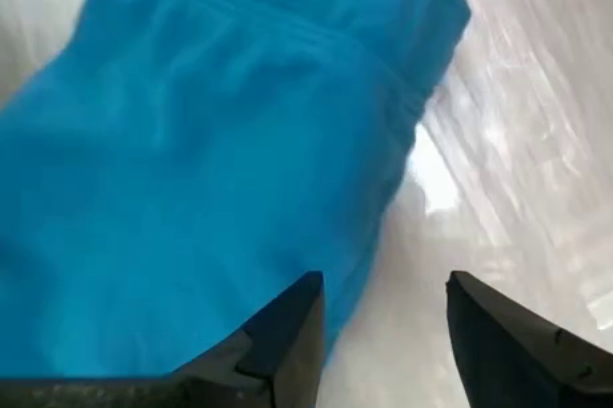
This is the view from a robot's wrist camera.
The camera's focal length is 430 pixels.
How far does the teal garment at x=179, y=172 sit to either side of the jaws, in millimetres?
67 millimeters to the left
Along the gripper frame's vertical axis, how far is the teal garment from where the gripper points, in millimetres?
19 millimeters up
